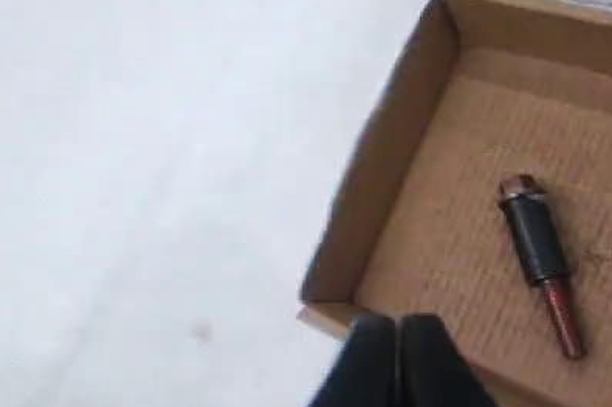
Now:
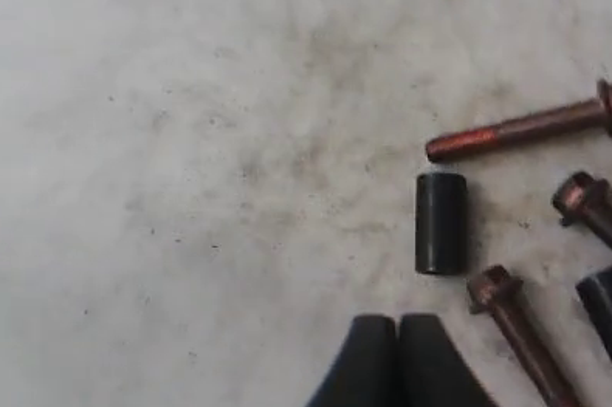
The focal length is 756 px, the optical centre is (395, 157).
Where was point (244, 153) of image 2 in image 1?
out of view
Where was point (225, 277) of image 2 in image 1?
out of view
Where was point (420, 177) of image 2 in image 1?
out of view
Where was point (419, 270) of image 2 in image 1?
out of view
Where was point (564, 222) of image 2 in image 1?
out of view
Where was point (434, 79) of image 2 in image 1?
out of view
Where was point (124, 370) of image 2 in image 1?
out of view
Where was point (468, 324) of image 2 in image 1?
out of view
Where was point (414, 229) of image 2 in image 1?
out of view
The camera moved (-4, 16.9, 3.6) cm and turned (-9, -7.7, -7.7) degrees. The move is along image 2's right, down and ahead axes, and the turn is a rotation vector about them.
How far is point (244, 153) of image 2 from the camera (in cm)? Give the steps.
Same point in image 1: out of view, so can't triangulate
Estimated depth ≈ 31.1 cm
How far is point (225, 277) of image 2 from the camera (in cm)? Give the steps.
Same point in image 1: out of view, so can't triangulate
Estimated depth ≈ 30.1 cm
